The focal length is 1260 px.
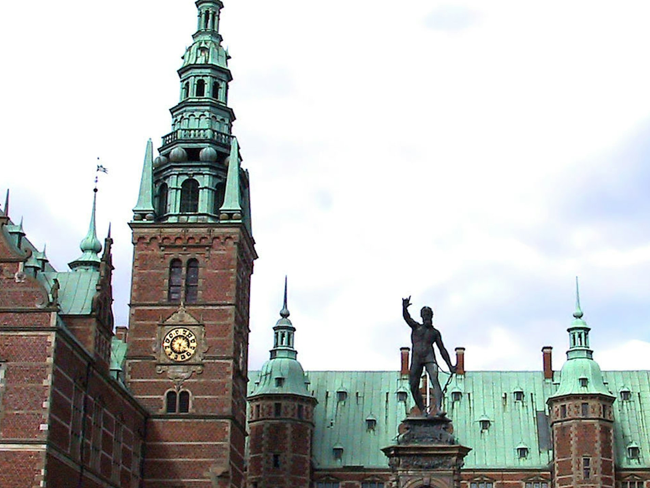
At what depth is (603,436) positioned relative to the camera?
223ft

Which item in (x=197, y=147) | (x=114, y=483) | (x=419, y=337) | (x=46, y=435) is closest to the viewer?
(x=419, y=337)

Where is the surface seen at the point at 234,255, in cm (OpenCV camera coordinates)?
(-420, 53, 5940)

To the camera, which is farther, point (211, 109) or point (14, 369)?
point (211, 109)

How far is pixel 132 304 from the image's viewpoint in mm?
59049

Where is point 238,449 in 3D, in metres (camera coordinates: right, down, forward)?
(-4.06, 9.71, 60.07)

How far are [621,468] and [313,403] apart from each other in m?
17.7

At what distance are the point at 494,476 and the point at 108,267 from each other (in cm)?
2922

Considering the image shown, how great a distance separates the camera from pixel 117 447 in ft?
171

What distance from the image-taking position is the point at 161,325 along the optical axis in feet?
193

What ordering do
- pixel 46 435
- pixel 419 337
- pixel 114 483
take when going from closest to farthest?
pixel 419 337 < pixel 46 435 < pixel 114 483

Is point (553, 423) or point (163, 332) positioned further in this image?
point (553, 423)

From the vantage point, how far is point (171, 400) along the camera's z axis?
2273 inches

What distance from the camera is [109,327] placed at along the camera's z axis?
53.2 metres

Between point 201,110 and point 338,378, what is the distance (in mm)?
22199

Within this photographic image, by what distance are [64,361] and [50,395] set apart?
184 cm

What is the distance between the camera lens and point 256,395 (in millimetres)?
69995

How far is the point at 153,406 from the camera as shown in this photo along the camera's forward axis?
57.6m

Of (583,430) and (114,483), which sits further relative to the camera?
(583,430)

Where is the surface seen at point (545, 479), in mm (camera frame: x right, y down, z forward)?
(12662, 13537, 71644)

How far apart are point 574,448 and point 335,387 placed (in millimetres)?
15889

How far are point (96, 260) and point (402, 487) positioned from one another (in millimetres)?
35287

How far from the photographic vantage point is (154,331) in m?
58.6
